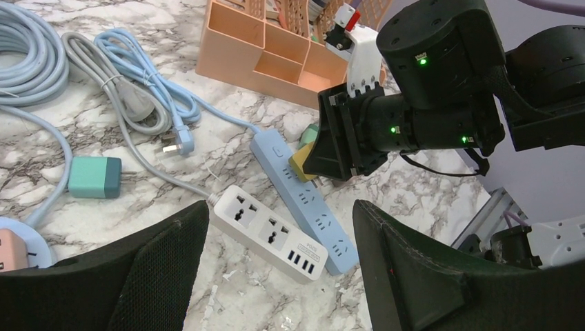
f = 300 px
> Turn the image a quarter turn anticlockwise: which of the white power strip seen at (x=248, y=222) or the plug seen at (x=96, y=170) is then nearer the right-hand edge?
the white power strip
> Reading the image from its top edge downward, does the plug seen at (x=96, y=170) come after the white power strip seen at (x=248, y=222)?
no
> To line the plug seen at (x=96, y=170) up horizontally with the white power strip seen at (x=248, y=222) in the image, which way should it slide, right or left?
right
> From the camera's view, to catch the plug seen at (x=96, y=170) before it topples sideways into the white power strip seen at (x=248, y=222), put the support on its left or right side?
right
